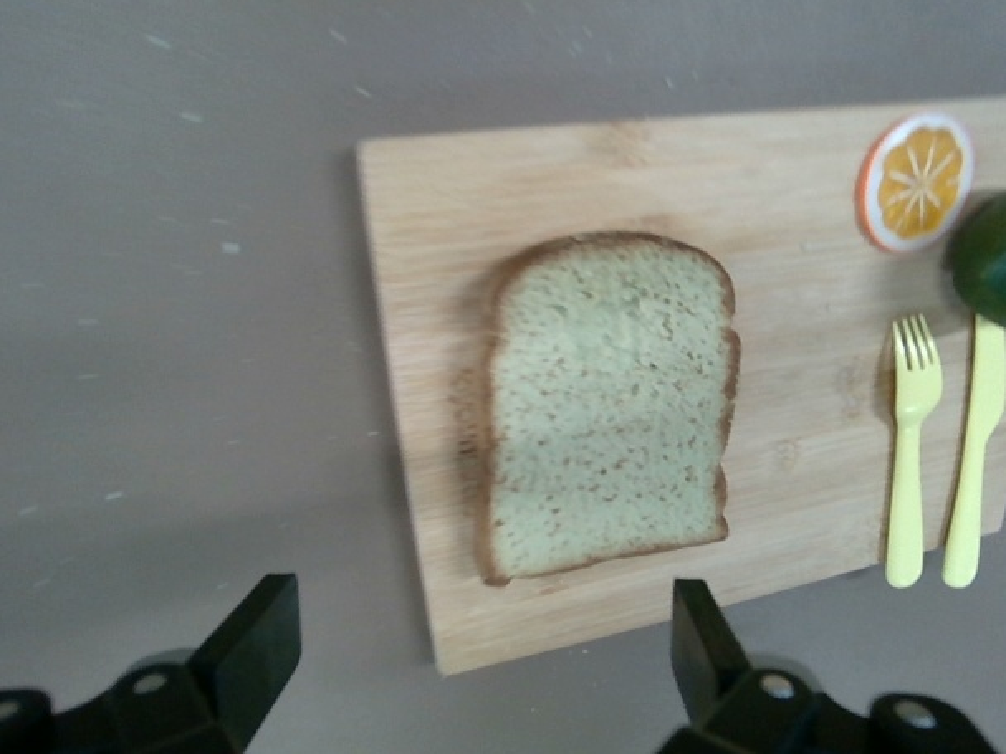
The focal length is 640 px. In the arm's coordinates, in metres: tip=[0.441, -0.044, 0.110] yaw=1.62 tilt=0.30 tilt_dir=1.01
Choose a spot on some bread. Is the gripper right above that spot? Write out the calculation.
Bread: at (613, 367)
Spot straight below the gripper: (438, 435)
Offset right in the image ~ 0.068 m
Offset up in the image ~ 0.029 m
Image right, in the arm's axes = (cos(yaw), sin(yaw)) = (cos(1.62), sin(1.62)) = (-0.049, 0.999)
Image up, in the arm's axes = (-sin(yaw), cos(yaw)) = (-0.999, -0.049)
Move = offset right * image right + offset up * image up = 0.068 * (-0.049, 0.999) + 0.029 * (-0.999, -0.049) = (-0.032, 0.067) m
Goal = tip + move = (0.441, -0.044) + (-0.032, 0.067) = (0.409, 0.023) m
Length of the move = sqrt((-0.032)**2 + 0.067**2) = 0.074 m
Lined up (within 0.02 m)? 0.074 >= 0.02, so no
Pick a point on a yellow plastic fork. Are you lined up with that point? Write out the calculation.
Yellow plastic fork: at (917, 359)
Spot straight below the gripper: (438, 435)
Offset right in the image ~ 0.222 m
Offset up in the image ~ 0.019 m
Image right, in the arm's axes = (cos(yaw), sin(yaw)) = (cos(1.62), sin(1.62)) = (-0.049, 0.999)
Image up, in the arm's axes = (-sin(yaw), cos(yaw)) = (-0.999, -0.049)
Move = offset right * image right + offset up * image up = 0.222 * (-0.049, 0.999) + 0.019 * (-0.999, -0.049) = (-0.030, 0.221) m
Goal = tip + move = (0.441, -0.044) + (-0.030, 0.221) = (0.411, 0.177) m
Length of the move = sqrt((-0.030)**2 + 0.221**2) = 0.223 m
Lined up (within 0.02 m)? 0.223 >= 0.02, so no
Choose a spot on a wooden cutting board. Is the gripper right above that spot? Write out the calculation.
Wooden cutting board: at (752, 189)
Spot straight below the gripper: (438, 435)
Offset right in the image ~ 0.132 m
Offset up in the image ~ 0.097 m
Image right, in the arm's axes = (cos(yaw), sin(yaw)) = (cos(1.62), sin(1.62)) = (-0.049, 0.999)
Image up, in the arm's axes = (-sin(yaw), cos(yaw)) = (-0.999, -0.049)
Move = offset right * image right + offset up * image up = 0.132 * (-0.049, 0.999) + 0.097 * (-0.999, -0.049) = (-0.103, 0.127) m
Goal = tip + move = (0.441, -0.044) + (-0.103, 0.127) = (0.338, 0.083) m
Length of the move = sqrt((-0.103)**2 + 0.127**2) = 0.164 m
Lined up (within 0.02 m)? 0.164 >= 0.02, so no
